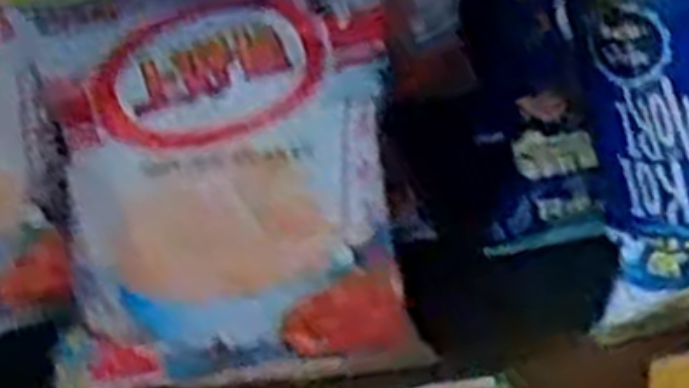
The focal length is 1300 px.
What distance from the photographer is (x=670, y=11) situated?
0.498 meters

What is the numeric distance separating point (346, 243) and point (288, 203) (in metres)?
0.032

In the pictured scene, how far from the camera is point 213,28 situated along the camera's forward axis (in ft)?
1.692

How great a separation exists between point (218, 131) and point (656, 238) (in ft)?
0.619

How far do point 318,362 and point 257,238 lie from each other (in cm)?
7.6

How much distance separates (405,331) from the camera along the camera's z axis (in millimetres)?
585

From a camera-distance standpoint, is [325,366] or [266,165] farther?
[325,366]

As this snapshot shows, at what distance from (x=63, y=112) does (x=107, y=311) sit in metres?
0.084

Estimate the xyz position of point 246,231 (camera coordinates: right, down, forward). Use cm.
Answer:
(-4.0, 1.5, 53.2)

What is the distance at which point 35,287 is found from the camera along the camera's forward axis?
58.1cm

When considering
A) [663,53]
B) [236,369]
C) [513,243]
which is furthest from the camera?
[513,243]

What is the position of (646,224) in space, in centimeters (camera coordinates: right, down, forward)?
(12.6, 1.2, 56.0)

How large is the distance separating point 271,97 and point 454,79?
201 mm

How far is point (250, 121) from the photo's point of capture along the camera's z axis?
1.716ft

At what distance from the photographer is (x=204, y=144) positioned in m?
0.521

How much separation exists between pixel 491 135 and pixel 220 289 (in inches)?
8.67

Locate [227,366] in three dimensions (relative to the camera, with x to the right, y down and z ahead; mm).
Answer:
(-50, 73, 566)

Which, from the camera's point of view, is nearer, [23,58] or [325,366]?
[23,58]

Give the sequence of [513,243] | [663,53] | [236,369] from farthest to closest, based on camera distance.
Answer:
1. [513,243]
2. [236,369]
3. [663,53]

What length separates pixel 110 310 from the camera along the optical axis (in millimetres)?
541

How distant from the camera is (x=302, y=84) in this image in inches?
20.74

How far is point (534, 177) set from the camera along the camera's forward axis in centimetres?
61.8
